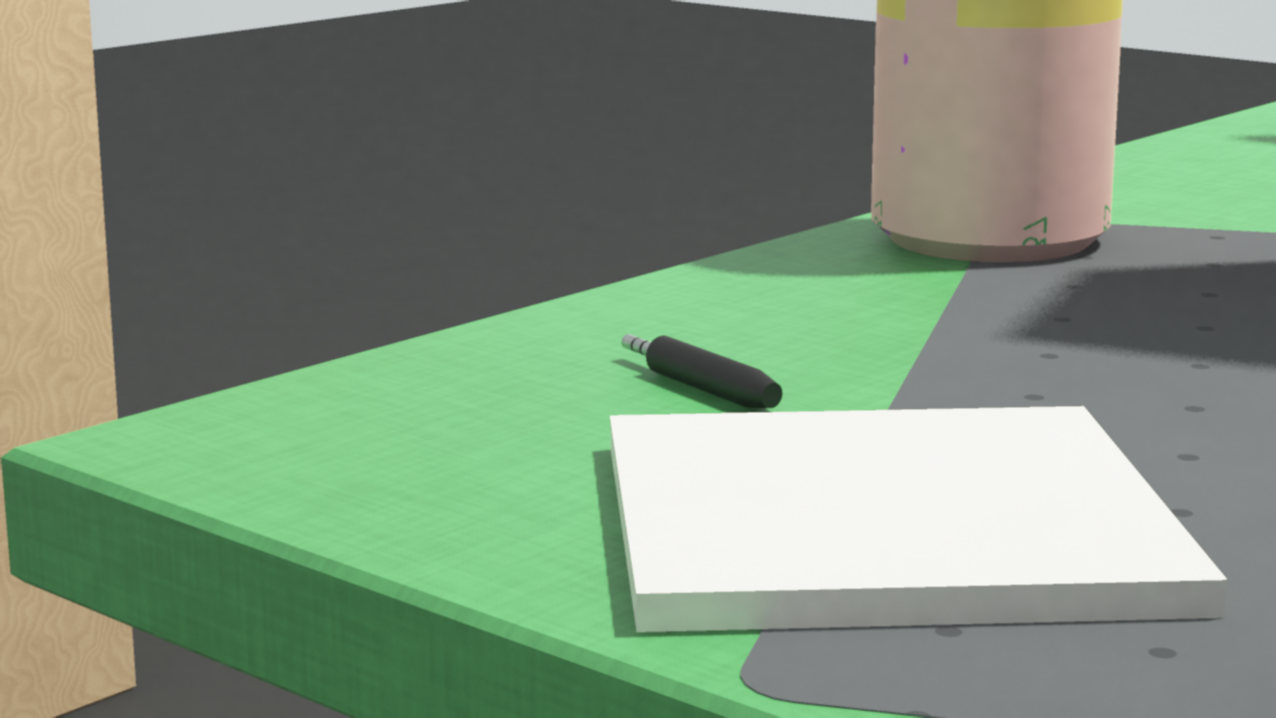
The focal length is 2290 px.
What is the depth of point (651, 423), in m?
0.462
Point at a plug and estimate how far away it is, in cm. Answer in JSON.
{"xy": [707, 371], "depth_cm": 50.1}
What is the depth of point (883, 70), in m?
0.629
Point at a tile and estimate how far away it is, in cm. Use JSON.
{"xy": [895, 522], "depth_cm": 40.6}
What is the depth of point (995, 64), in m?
0.604
